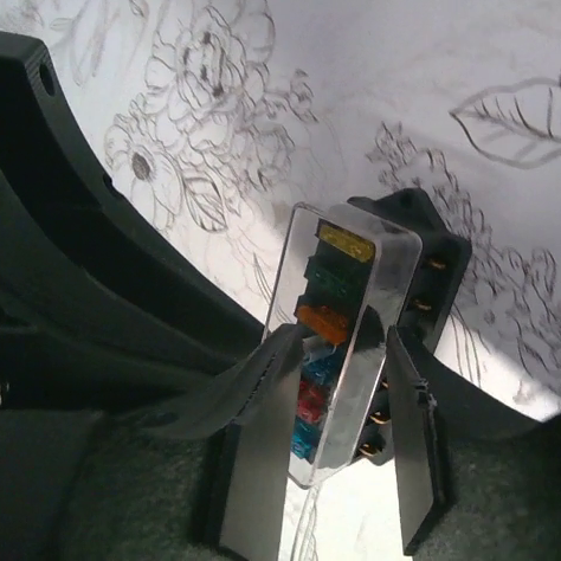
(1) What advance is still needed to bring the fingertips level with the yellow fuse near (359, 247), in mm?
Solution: Something like 15 millimetres.
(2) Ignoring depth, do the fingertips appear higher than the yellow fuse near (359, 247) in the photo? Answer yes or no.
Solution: No.
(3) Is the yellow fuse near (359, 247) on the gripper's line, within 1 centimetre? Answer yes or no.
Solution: No
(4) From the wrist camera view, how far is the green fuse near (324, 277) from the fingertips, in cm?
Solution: Distance is 1.9 centimetres.
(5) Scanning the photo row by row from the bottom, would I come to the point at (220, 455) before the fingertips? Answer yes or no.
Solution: Yes.
